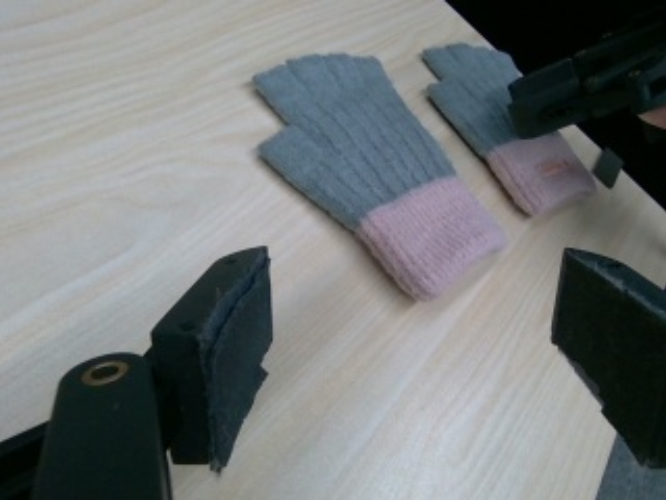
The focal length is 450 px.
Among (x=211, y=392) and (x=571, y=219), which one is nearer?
(x=211, y=392)

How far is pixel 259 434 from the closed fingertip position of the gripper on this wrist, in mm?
99

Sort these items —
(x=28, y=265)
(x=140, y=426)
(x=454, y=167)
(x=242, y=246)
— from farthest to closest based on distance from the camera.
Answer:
(x=454, y=167), (x=242, y=246), (x=28, y=265), (x=140, y=426)

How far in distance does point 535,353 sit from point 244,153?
18.5 cm

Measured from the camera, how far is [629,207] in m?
0.33

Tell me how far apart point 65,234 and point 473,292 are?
191mm

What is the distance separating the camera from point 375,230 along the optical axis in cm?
21.7

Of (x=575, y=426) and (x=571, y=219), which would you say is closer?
(x=575, y=426)

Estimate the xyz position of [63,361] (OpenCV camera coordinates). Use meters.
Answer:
(-0.093, 0.039, 0.165)

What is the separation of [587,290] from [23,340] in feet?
0.58

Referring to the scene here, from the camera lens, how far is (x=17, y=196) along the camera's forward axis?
0.19 metres

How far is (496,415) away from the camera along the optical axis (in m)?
0.21

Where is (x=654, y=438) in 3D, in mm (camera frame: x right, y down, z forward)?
(52, 31, 68)

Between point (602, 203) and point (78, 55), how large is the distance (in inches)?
13.54

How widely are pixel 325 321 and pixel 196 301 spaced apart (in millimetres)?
127

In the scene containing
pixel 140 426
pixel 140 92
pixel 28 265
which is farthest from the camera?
pixel 140 92

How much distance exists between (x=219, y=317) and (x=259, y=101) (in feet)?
0.65

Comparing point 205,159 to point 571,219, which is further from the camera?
point 571,219

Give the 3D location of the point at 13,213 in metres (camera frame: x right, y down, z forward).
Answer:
(-0.121, -0.014, 0.183)

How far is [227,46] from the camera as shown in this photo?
26.5 centimetres

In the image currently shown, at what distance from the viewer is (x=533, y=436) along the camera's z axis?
0.686ft

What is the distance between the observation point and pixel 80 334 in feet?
0.56

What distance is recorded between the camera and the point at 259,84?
250 mm

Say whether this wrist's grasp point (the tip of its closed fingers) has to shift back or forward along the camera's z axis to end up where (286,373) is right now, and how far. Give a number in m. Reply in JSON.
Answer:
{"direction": "forward", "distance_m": 0.075}

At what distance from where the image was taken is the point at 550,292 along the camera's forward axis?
0.26 m

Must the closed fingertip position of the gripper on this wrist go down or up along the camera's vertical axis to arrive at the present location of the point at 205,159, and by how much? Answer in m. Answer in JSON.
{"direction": "up", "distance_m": 0.051}

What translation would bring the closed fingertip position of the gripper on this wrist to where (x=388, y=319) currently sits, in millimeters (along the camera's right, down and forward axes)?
(6, 26, 102)
